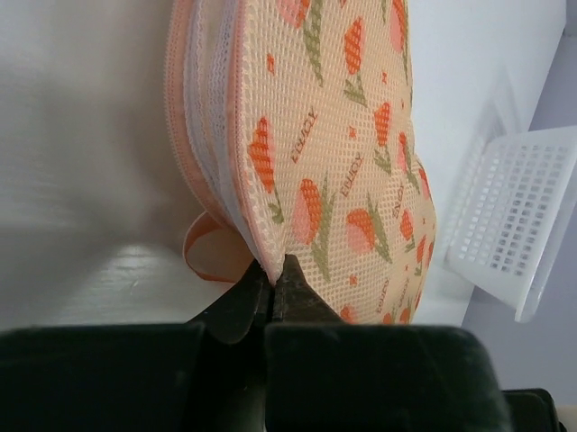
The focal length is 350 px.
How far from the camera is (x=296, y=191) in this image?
0.139m

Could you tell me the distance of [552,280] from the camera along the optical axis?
67.0cm

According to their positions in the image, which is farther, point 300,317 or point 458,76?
point 458,76

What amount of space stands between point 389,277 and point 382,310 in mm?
21

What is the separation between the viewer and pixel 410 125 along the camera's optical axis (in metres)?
0.220

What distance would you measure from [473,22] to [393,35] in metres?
0.231

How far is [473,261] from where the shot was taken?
1.486 feet

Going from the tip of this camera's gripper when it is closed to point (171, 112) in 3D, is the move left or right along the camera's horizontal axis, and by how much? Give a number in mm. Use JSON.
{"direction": "left", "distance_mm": 33}

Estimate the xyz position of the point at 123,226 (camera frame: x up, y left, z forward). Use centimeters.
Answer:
(-0.2, 6.6, 13.9)

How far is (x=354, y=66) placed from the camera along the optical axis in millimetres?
156

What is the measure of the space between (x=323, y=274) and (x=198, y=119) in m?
0.092

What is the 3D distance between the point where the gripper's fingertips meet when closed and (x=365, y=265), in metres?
0.067

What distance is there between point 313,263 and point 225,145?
75 mm

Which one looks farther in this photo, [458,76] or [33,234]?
[458,76]

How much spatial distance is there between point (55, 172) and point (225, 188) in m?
0.059

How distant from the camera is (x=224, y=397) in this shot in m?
0.052

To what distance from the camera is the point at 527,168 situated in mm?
428

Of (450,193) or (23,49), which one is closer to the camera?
(23,49)

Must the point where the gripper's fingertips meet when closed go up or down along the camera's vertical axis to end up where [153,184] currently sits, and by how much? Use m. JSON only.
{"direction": "up", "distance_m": 0.031}

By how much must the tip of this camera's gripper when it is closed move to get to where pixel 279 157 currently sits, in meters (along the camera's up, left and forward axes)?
(0.038, -0.002, -0.025)

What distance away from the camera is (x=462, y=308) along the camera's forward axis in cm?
65.8

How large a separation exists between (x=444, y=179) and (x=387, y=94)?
25.3 cm

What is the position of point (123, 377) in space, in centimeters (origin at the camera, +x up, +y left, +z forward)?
(-1.4, 1.5, 3.1)

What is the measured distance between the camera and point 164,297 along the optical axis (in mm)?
162

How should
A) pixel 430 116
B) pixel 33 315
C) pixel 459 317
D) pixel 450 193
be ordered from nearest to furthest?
pixel 33 315 < pixel 430 116 < pixel 450 193 < pixel 459 317

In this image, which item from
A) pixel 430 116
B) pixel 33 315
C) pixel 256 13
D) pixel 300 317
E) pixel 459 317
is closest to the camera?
pixel 300 317

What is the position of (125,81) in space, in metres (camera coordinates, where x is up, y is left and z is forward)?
(0.050, 0.059, 0.125)
